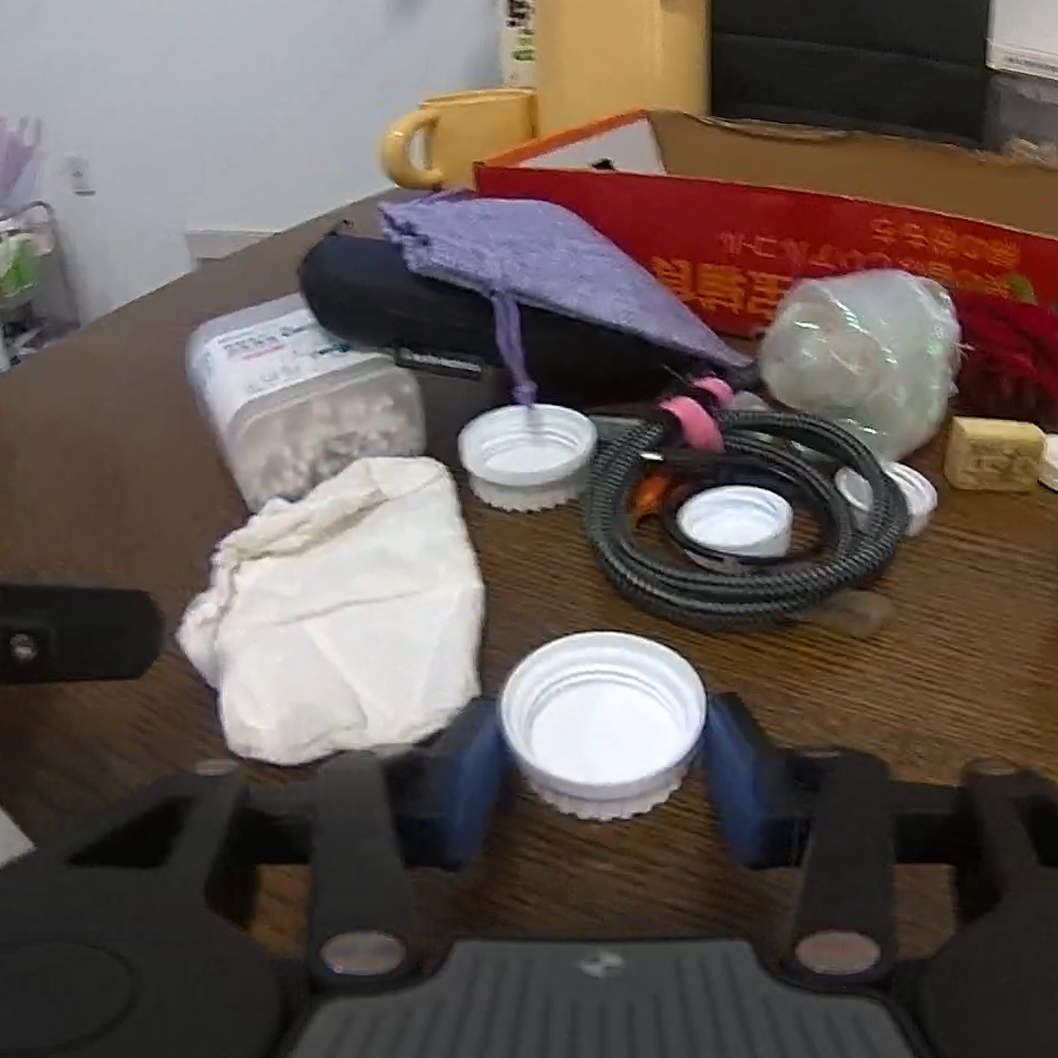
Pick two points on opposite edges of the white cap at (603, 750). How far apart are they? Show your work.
Actual span ≈ 3.6 cm
Endpoints: (603, 632), (603, 818)
Span in the image = 818 - 632 = 186 px
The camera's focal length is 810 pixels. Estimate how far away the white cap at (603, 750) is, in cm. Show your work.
Distance from the camera = focal length · actual span / span in the image = 810 · 3.6 / 186 = 15.7 cm
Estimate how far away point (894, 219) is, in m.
0.283
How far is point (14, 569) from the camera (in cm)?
22.4
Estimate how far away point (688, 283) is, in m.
0.335
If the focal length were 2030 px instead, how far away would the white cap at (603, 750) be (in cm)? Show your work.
Distance from the camera = focal length · actual span / span in the image = 2030 · 3.6 / 186 = 39.3 cm
